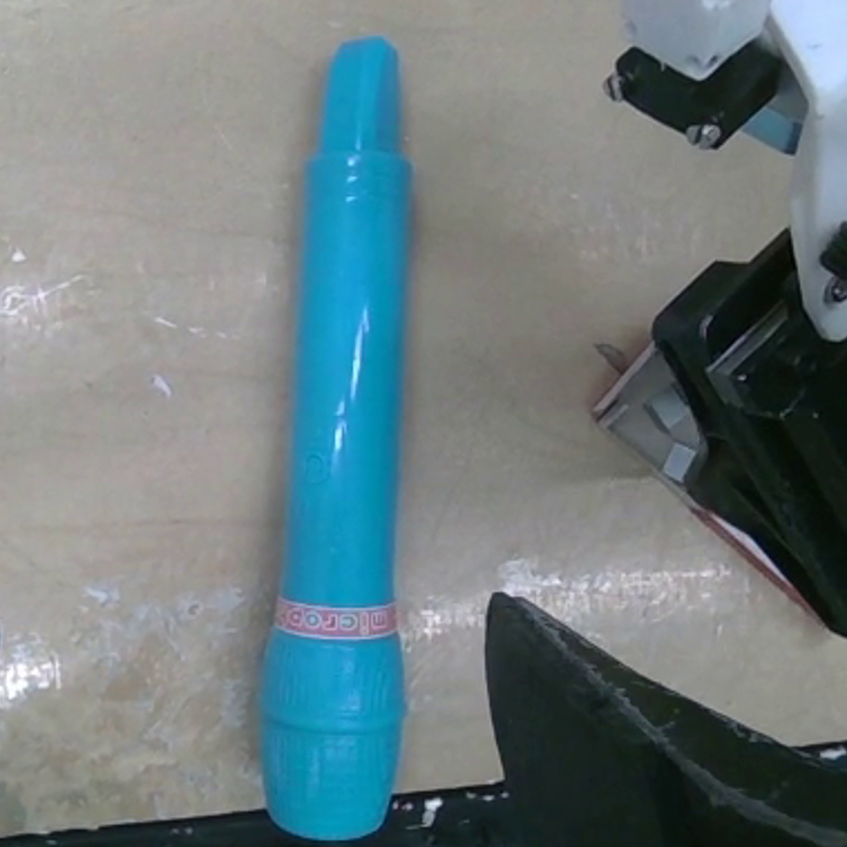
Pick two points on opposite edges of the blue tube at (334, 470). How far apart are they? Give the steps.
Physical span ≈ 23.1 cm
Edges: (329, 839), (341, 46)
Apparent span = √((341 − 329)² + (839 − 46)²) = 793 px
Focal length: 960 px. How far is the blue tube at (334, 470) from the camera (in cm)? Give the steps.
Depth = focal length × physical span ÷ apparent span = 960 × 23.1 ÷ 793 = 28.0 cm
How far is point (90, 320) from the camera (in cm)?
29.9
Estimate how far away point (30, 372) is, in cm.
29.9
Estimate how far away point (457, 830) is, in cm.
32.4
